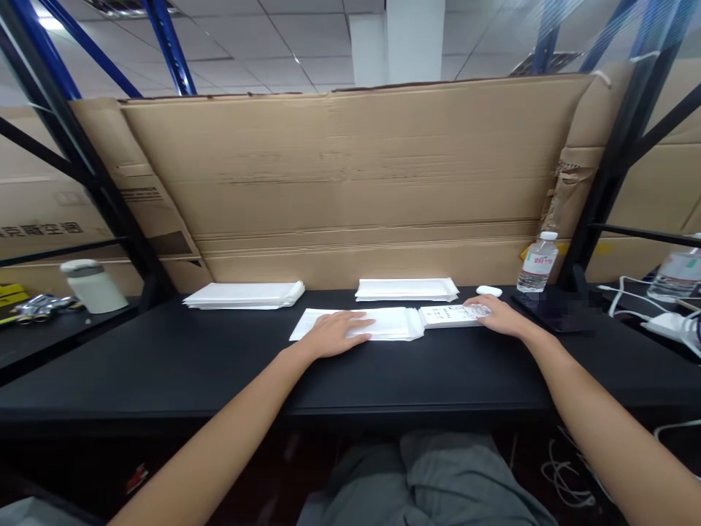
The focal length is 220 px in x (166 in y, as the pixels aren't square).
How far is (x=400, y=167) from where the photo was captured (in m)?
0.50

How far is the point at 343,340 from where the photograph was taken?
1.310 feet

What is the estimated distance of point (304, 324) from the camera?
490 millimetres

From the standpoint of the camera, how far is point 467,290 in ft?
1.84

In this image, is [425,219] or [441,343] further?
[425,219]

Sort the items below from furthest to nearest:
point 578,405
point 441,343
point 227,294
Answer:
point 227,294, point 441,343, point 578,405

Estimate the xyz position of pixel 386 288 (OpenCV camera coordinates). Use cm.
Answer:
(9.6, 8.5, 57.2)

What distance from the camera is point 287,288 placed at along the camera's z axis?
620 millimetres

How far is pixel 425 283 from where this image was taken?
1.875ft

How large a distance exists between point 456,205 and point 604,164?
32.0 centimetres

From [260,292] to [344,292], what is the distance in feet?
0.72

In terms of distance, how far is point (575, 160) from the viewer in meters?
0.42

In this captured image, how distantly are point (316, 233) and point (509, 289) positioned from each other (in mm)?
565

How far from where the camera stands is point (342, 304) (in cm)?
59.7

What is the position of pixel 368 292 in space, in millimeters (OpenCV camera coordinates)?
(49, 99, 567)

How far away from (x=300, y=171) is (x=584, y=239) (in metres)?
0.74

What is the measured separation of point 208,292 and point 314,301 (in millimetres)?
266

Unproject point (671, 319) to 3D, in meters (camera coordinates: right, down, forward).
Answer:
(0.632, 0.150, 0.354)

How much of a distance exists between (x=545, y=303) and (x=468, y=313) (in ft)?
0.85

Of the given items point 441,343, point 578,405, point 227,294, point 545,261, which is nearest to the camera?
point 578,405

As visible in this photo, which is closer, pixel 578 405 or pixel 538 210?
pixel 578 405

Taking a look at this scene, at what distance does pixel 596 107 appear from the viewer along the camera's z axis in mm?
364

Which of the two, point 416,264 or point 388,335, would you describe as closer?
point 388,335
